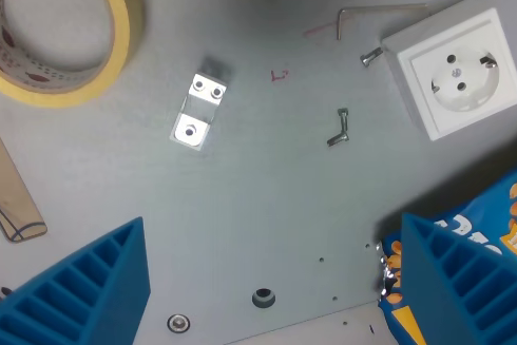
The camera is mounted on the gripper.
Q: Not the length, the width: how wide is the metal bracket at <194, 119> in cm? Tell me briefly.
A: Probably around 2.2 cm.
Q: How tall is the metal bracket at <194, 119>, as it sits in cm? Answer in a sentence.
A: Its top is 3.3 cm up.
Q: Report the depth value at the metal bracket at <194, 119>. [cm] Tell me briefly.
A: Roughly 40.9 cm.
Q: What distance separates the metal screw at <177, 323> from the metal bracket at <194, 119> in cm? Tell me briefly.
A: Somewhere around 17.4 cm.
